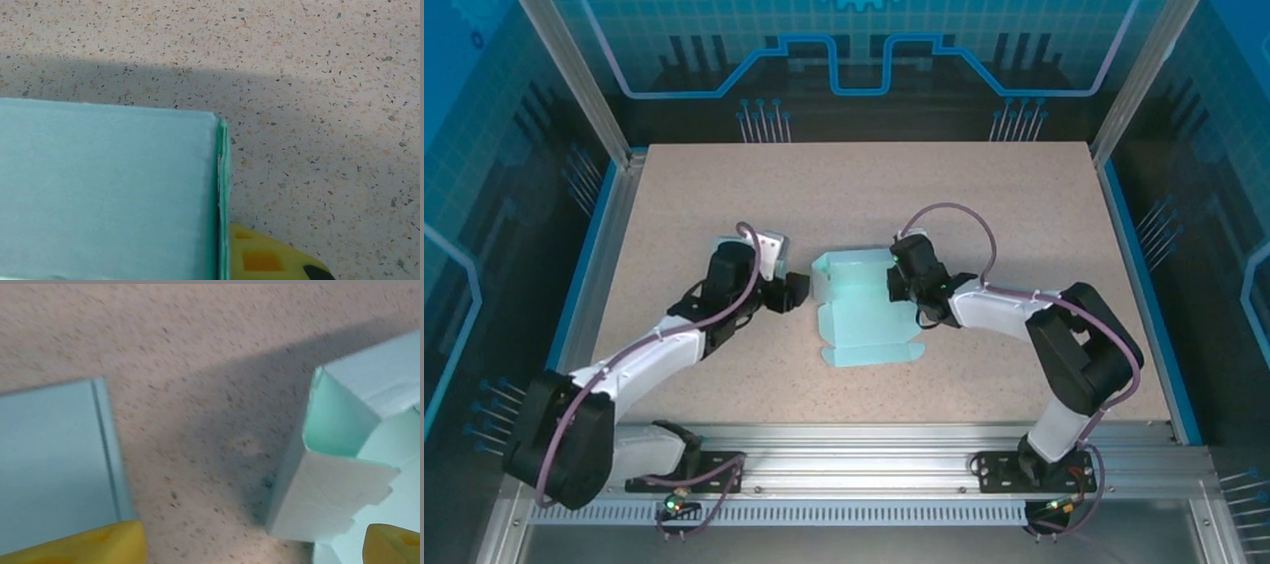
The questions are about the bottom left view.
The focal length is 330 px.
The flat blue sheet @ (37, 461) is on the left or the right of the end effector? left
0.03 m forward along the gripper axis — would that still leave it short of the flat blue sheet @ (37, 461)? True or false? True
